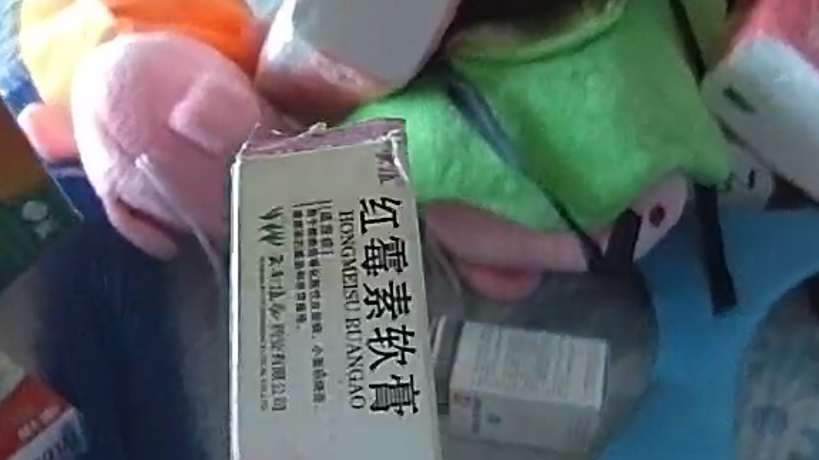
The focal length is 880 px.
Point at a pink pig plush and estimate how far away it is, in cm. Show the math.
Position in the image: (155, 123)
Endpoints: (100, 197), (232, 63)
Span in pixels = √((232 − 100)² + (197 − 63)²) = 188 px
True span ≈ 7.6 cm
Distance = focal length × true span ÷ span in pixels = 880 × 7.6 ÷ 188 = 35.6 cm
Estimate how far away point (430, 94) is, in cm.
32.2
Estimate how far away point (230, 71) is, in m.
0.35
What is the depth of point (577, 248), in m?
0.30
